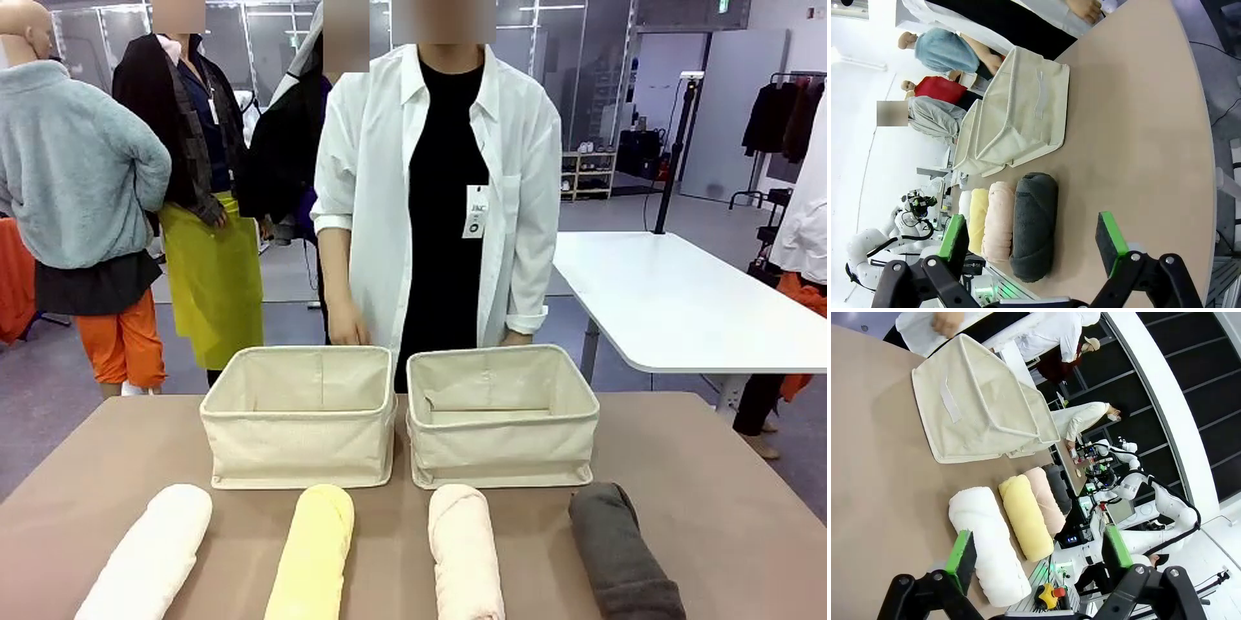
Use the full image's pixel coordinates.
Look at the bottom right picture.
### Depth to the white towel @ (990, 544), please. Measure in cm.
34.9 cm

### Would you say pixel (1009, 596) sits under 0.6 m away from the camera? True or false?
true

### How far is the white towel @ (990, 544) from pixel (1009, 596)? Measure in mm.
96 mm

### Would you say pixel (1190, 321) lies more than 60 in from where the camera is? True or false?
true

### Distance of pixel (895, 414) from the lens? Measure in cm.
33.8 cm

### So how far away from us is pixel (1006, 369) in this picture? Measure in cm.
59.9 cm

